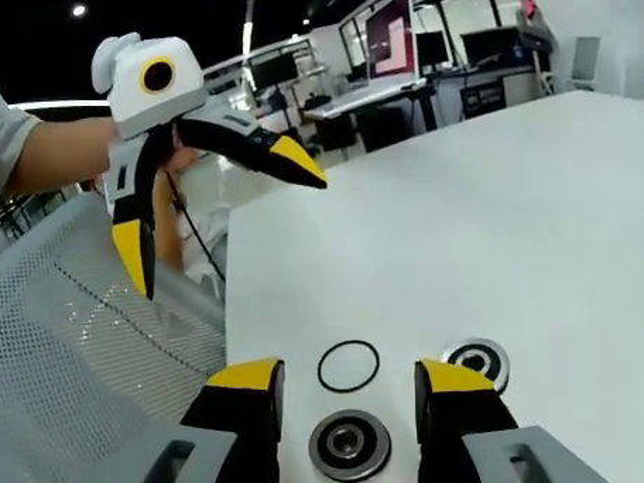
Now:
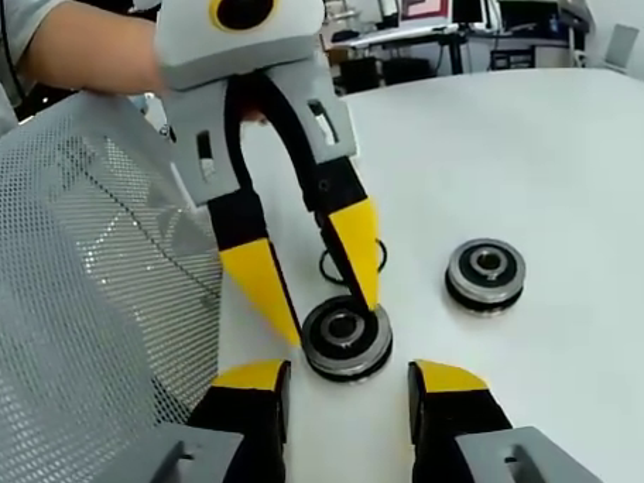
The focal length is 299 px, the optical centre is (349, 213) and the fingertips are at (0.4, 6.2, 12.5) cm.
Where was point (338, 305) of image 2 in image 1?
[339, 421]
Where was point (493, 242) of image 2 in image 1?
[478, 339]
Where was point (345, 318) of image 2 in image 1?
[346, 433]
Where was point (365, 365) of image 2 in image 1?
[370, 470]
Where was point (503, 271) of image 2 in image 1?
[488, 369]
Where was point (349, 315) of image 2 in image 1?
[350, 430]
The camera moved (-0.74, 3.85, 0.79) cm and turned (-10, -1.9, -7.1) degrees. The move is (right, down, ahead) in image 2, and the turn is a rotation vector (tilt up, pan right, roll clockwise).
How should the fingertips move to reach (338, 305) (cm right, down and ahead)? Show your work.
Match in image 1: (339, 421)
Lens distortion: too large to triangulate
Depth ≈ 14.0 cm
Right of the camera ≈ -0.6 cm
Down from the camera ≈ 4.5 cm
Offset = (right, down, depth) − fingertips = (-0.6, 4.5, 14.0) − (0.4, 6.2, 12.5) = (-1.0, -1.7, 1.5) cm
Between the fingers? maybe
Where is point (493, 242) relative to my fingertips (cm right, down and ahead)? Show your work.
Match in image 1: (478, 339)
Lens distortion: too large to triangulate
Depth ≈ 15.3 cm
Right of the camera ≈ 8.0 cm
Down from the camera ≈ 1.6 cm
Offset = (right, down, depth) − fingertips = (8.0, 1.6, 15.3) − (0.4, 6.2, 12.5) = (7.6, -4.6, 2.8) cm
Between the fingers? no
